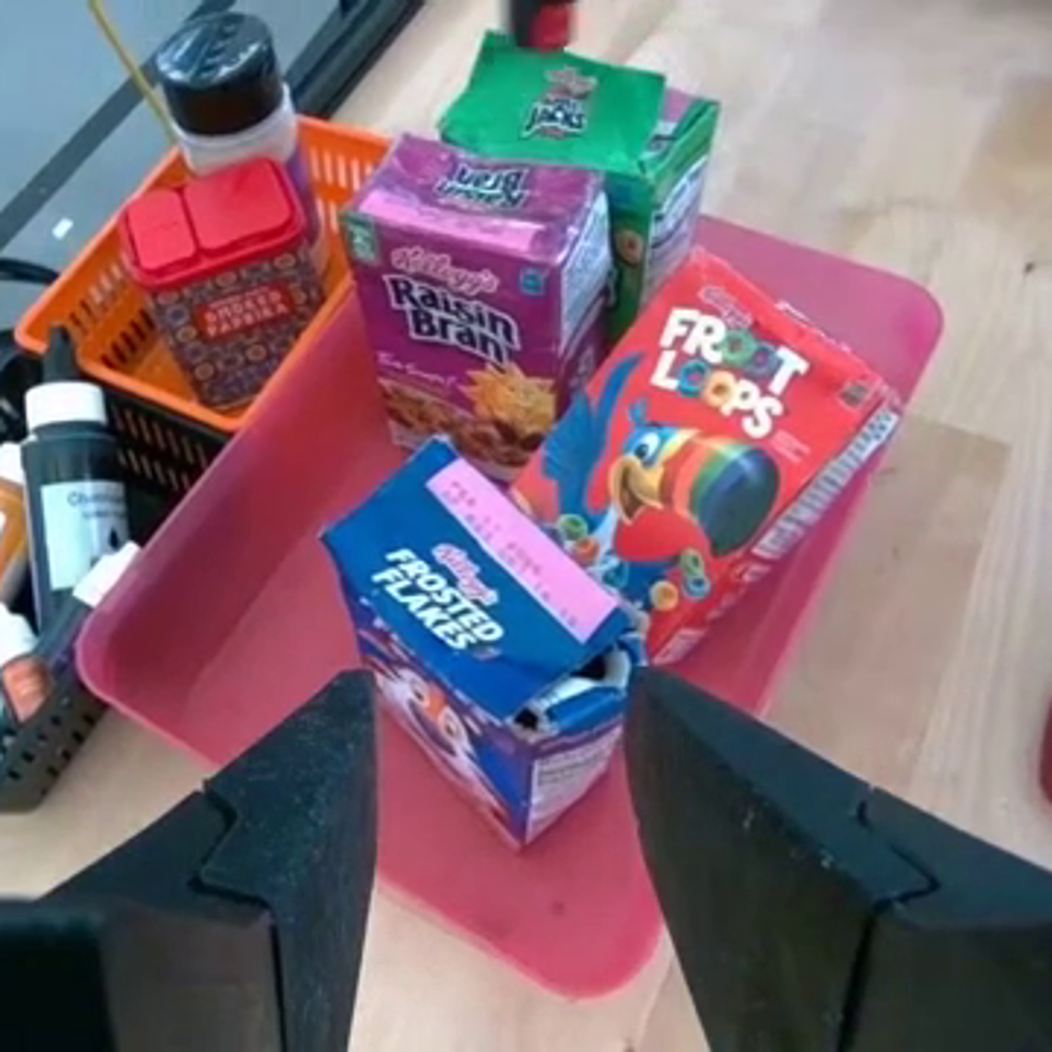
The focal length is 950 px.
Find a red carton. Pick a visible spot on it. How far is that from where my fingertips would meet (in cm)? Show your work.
Where the fingertips would meet: at (495, 701), depth ≈ 11.0 cm
Red carton: at (734, 419), depth ≈ 27.5 cm
Forward = object depth - fingertip depth = 27.5 - 11.0 = 16.5 cm
Right of the fingertips ≈ 8.5 cm
Down from the fingertips ≈ -5.3 cm
Distance = √(forward² + right² + down²) = √(16.5² + 8.5² + (-5.3)²) = 19.3 cm
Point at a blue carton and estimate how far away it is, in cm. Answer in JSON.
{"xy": [495, 632], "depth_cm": 21.5}
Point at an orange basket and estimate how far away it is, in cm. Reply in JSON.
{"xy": [170, 428], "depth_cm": 34.4}
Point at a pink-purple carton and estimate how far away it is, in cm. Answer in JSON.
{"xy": [474, 232], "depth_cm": 27.0}
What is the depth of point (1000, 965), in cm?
4.8
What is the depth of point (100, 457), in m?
0.335
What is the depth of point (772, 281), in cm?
33.1
